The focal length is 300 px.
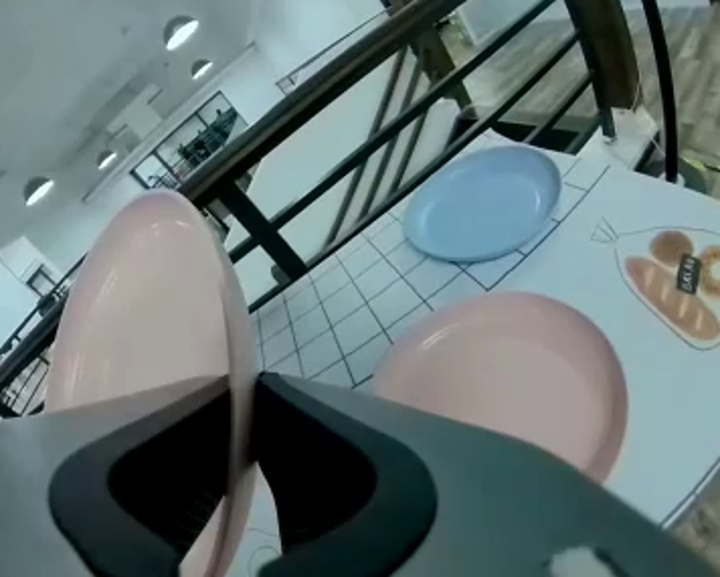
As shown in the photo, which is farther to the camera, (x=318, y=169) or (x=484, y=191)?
(x=318, y=169)

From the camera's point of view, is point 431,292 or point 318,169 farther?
point 318,169

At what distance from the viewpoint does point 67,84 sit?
7.484ft

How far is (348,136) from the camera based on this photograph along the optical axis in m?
2.092

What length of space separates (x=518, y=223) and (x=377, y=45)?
1.755 ft

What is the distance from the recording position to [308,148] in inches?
80.09

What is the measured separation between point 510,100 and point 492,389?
36.88 inches

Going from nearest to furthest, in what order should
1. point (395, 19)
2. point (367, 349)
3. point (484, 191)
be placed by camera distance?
point (367, 349) → point (484, 191) → point (395, 19)

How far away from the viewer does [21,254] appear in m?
3.339

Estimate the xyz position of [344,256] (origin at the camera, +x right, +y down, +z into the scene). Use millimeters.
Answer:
(-28, -63, 605)

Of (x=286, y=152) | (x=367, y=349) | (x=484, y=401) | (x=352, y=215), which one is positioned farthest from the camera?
(x=352, y=215)

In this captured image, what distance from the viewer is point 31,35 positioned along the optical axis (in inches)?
47.14

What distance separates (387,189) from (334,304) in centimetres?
203.8

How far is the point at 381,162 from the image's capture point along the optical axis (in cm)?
226.2

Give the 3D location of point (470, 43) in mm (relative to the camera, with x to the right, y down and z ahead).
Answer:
(1589, -2869, 3147)

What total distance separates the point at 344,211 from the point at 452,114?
1181 mm

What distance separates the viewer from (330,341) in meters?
0.483

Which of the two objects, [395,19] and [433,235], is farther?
[395,19]

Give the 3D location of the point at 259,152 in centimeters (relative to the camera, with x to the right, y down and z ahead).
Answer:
(-22.1, -31.5, 63.4)

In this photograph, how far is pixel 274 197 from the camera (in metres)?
2.119

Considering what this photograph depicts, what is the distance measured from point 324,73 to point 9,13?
3.540 m

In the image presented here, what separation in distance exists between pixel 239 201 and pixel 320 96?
326 millimetres

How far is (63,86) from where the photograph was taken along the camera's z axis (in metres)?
2.236
